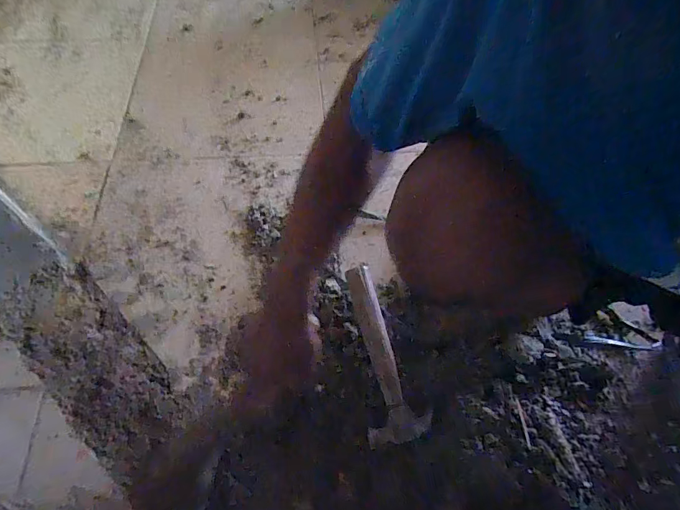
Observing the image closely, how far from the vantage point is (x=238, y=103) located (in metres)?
0.810

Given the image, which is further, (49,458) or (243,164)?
(243,164)

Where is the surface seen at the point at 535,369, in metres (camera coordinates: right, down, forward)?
(0.250, 0.148, 0.531)

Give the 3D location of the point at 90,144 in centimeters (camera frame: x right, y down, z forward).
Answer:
(-46.7, -20.7, 72.0)

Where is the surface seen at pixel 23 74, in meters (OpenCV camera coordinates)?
(-0.657, -0.374, 0.792)

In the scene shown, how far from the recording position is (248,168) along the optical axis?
0.718 meters

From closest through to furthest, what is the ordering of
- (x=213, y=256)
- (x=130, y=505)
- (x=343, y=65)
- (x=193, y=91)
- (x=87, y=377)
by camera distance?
(x=130, y=505) → (x=87, y=377) → (x=213, y=256) → (x=193, y=91) → (x=343, y=65)

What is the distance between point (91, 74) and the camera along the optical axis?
31.79 inches

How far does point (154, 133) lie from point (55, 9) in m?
0.524

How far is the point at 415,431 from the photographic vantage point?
18.78 inches

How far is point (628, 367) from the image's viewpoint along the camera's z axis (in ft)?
1.796

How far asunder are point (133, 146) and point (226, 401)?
19.95 inches

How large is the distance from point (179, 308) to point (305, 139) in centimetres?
39.5

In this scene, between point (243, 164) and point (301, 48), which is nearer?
point (243, 164)

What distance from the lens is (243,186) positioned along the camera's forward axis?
69.5cm

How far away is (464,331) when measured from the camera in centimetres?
55.6

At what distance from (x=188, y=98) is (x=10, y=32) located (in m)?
0.464

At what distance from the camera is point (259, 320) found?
564mm

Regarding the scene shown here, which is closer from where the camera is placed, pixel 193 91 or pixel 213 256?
pixel 213 256

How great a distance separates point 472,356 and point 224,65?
2.495ft

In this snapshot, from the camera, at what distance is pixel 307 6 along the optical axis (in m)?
1.013

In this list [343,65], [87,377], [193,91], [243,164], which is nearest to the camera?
[87,377]

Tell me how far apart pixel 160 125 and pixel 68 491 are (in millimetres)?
610
